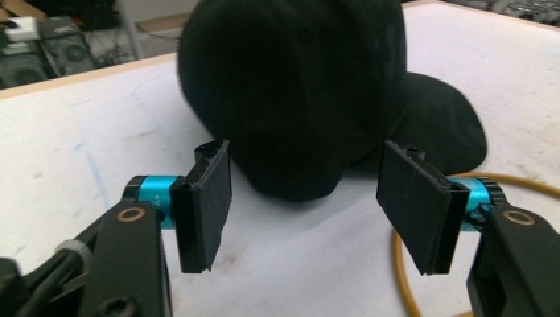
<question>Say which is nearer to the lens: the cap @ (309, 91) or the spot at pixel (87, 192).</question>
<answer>cap @ (309, 91)</answer>
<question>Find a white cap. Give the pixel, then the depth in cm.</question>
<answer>Not found</answer>
